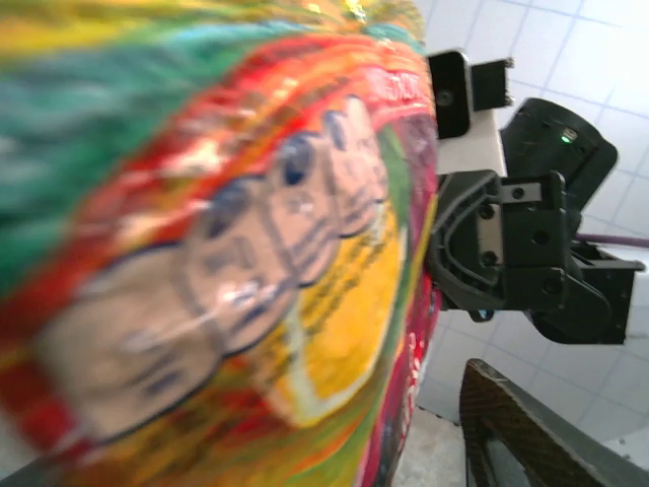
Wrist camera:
Q1. What's the straight distance from pixel 497,294 over to pixel 570,368? I need it in centimetres.
A1. about 55.5 centimetres

Q2. In this picture, how far from the camera is pixel 570,368? I need it in centimetres.
A2. about 61.5 centimetres

Q3. How far from pixel 515,157 is pixel 402,348? I need it in centimetres.
A3. about 19.9 centimetres

Q4. What depth would a depth sensor at the camera report for pixel 497,294? I need it in centimetres.
A4. about 18.3 centimetres

Q5. If you measured from the camera, would pixel 402,348 or pixel 515,157 be closer?
A5. pixel 402,348

